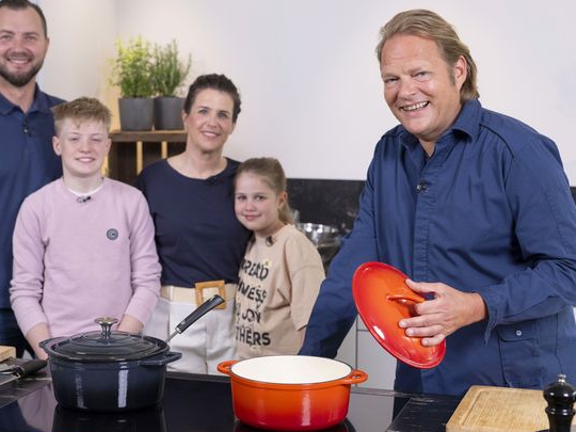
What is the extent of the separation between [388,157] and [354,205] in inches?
68.7

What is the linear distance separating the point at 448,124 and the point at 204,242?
103 cm

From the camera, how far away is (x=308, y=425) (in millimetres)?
1588

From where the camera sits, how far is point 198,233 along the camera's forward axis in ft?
9.11

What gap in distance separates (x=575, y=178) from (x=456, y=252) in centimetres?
186

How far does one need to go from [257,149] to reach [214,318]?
4.04 ft

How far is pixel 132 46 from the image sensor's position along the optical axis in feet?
12.8

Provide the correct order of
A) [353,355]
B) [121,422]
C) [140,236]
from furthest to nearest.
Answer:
[353,355], [140,236], [121,422]

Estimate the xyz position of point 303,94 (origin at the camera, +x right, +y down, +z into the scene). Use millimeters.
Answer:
(62, -488, 3867)

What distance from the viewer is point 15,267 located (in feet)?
8.68

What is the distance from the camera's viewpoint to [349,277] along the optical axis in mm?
2083

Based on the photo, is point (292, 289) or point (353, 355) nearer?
point (292, 289)

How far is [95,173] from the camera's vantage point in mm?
2678

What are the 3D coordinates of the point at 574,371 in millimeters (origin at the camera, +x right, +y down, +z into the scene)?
(592, 322, 2010)

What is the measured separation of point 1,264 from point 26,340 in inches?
10.1

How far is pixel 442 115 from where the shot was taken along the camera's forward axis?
1.94 meters

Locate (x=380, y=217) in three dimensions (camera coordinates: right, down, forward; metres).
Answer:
(0.20, 0.00, 2.11)

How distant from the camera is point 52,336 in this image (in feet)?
8.48

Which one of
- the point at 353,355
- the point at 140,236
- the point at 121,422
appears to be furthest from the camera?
the point at 353,355

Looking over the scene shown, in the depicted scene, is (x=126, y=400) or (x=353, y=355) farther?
(x=353, y=355)

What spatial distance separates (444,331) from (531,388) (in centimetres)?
35

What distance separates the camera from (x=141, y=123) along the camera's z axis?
369cm

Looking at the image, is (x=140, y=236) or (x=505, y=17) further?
(x=505, y=17)
